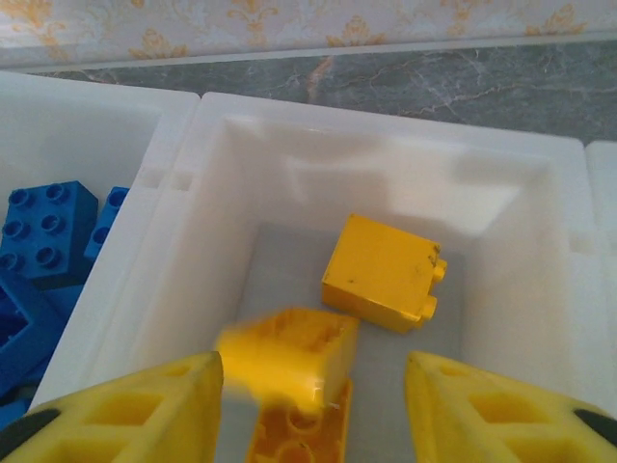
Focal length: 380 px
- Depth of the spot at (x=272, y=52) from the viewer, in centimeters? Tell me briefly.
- The spot at (x=272, y=52) sits 26 cm from the camera.
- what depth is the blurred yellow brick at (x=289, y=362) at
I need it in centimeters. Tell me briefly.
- From the lens, the blurred yellow brick at (x=289, y=362) is about 10 cm away.
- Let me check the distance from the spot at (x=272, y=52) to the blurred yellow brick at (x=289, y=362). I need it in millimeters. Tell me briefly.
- The distance from the spot at (x=272, y=52) to the blurred yellow brick at (x=289, y=362) is 222 mm.
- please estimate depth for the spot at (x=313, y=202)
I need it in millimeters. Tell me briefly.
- In camera coordinates, the spot at (x=313, y=202) has a depth of 155 mm.
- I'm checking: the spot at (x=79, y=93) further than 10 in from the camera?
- No.
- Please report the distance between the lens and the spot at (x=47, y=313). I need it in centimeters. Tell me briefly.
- The camera is separated from the spot at (x=47, y=313) by 13 cm.
